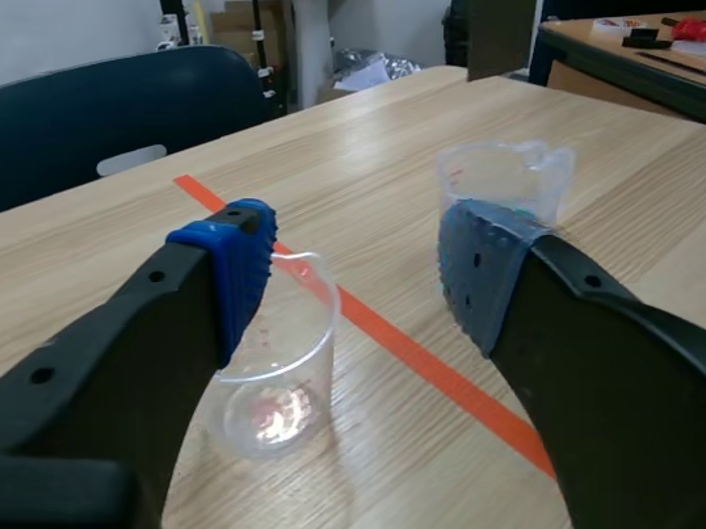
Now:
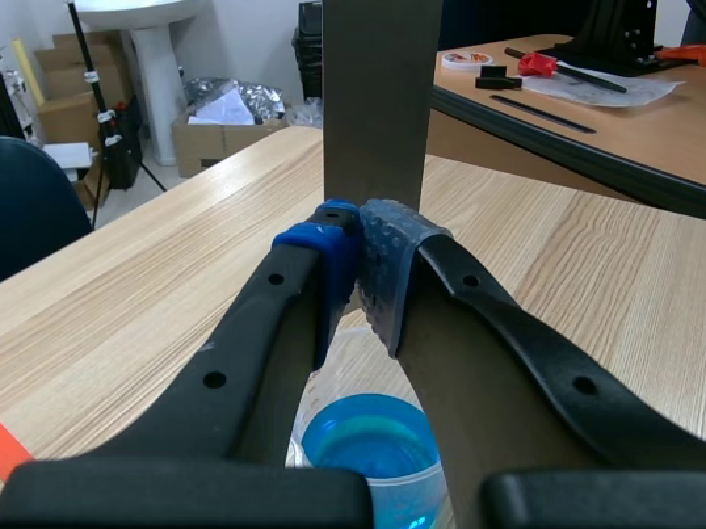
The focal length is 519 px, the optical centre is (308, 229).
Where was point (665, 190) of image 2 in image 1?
out of view
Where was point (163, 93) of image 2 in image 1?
[314, 60]
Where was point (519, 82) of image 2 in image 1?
[668, 44]
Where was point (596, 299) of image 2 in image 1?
[697, 192]
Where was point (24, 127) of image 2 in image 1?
hidden
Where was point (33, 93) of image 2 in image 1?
hidden
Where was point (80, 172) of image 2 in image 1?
hidden
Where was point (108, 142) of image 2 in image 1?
[262, 96]
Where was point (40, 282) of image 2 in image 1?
[248, 141]
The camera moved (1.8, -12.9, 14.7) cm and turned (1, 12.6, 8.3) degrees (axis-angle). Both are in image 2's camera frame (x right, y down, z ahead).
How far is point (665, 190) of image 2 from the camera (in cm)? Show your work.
Same point in image 1: out of view, so can't triangulate
Depth ≈ 53.6 cm
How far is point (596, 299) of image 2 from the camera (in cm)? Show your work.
Same point in image 1: (697, 192)
Lens distortion: small
Corrected for the turn = (697, 192) rotated by (-1, -12.6, -8.3) degrees = (534, 164)
Parallax in y = 164 − 299 = -135 px
Pixels from centre = 164 − 229 = -65 px
Depth = (focal length × move down − pixels from centre × move ahead) ÷ parallax = (519 × (-12.9) − (-65) × 14.7) ÷ (-135) = (-6695.1 − (-955.5)) ÷ (-135) = -5739.6 ÷ (-135) = 42.5 cm
